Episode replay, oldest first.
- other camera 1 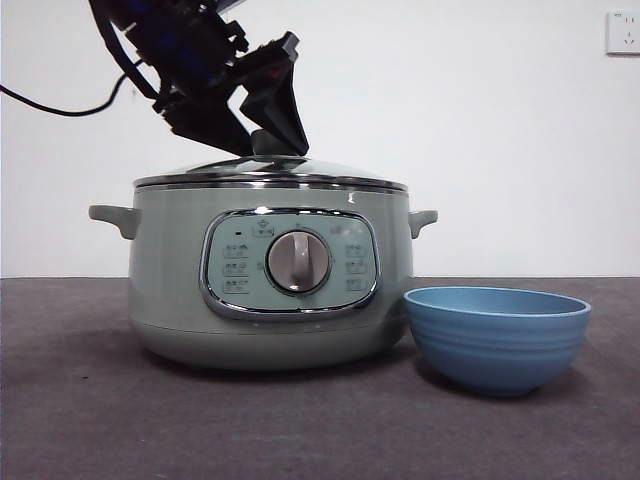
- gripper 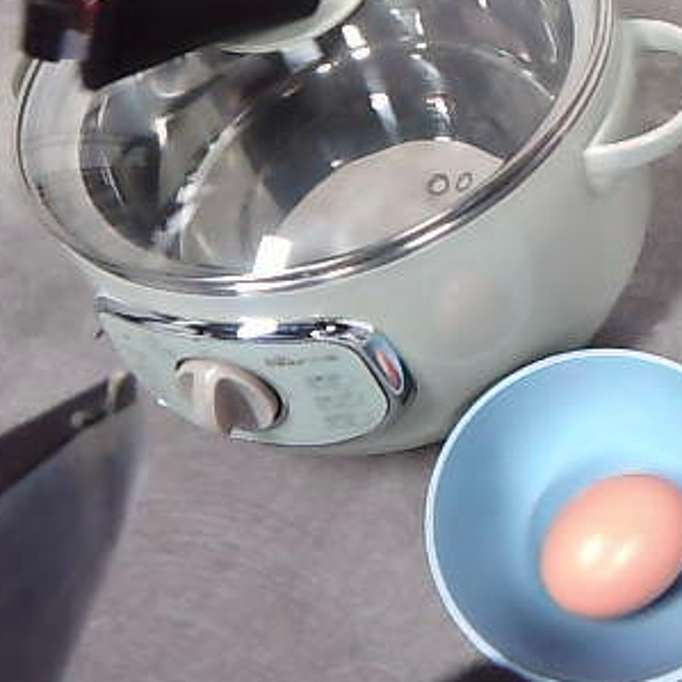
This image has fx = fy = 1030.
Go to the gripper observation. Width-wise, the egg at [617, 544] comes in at 58 millimeters.
